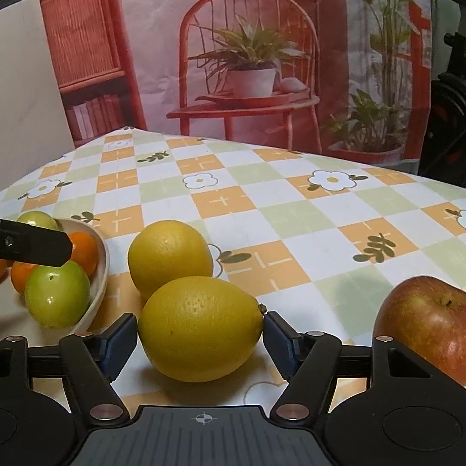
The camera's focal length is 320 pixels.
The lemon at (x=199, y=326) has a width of 5 centimeters.
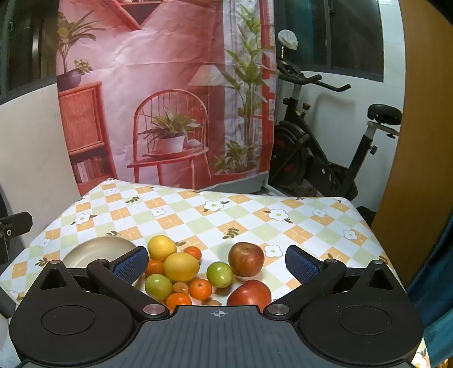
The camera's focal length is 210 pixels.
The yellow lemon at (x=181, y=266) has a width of 6 centimeters.
